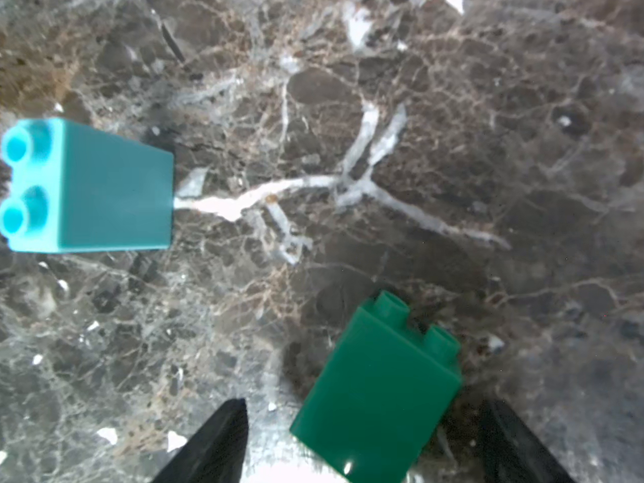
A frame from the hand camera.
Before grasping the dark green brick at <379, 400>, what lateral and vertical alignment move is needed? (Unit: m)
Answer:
0.005 m to the right; 0.007 m up.
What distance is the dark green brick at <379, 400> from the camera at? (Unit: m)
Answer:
About 0.091 m.
